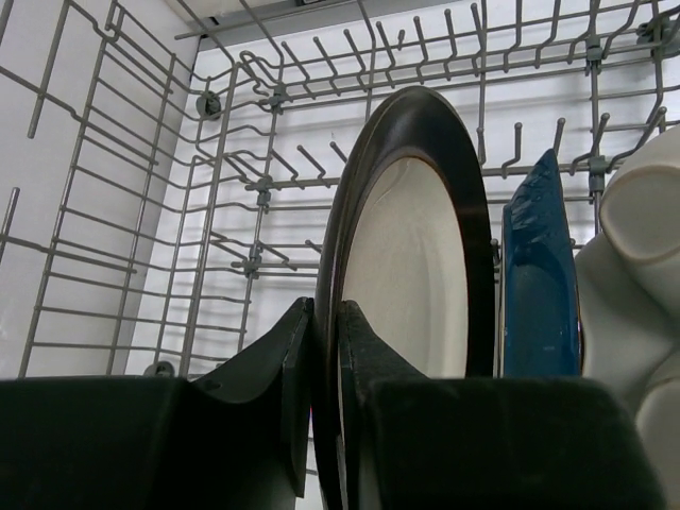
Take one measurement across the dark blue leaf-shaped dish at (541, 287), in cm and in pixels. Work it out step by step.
Physical size ≈ 3.7 cm
Edges: (504, 263), (574, 262)
Size in pixels = sqrt((574 - 504)^2 + (263 - 262)^2) = 70 px
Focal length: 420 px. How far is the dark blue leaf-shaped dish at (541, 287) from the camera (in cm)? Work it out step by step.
Depth = focal length * physical size / size in pixels = 420 * 3.7 / 70 = 22.2 cm
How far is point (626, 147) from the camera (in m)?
0.34
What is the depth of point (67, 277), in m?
0.36
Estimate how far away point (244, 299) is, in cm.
42.0
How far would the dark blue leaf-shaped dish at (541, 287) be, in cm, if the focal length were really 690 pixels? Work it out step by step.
Depth = focal length * physical size / size in pixels = 690 * 3.7 / 70 = 36.5 cm
